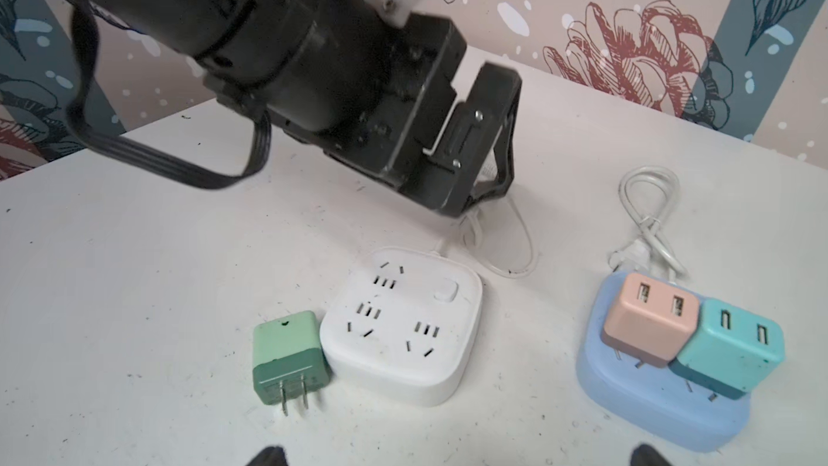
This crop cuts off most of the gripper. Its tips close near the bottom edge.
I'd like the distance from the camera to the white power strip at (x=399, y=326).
10.2 inches from the camera.
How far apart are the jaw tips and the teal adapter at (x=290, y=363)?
Roughly 7.3 inches.
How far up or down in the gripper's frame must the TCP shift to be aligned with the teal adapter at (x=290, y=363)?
The TCP, moving up or down in the gripper's frame to center on the teal adapter at (x=290, y=363), needs to go 3.5 inches down.
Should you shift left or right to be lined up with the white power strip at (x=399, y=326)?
Left for the white power strip at (x=399, y=326).
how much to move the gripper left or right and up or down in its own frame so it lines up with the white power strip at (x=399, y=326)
It's 1.4 inches left and 3.1 inches down in the gripper's frame.
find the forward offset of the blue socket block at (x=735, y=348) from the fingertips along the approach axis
3.8 inches from the fingertips.
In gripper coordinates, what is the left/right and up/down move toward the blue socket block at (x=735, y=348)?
The sideways and vertical offset from the gripper's axis to the blue socket block at (x=735, y=348) is 5.8 inches right and 2.1 inches down.
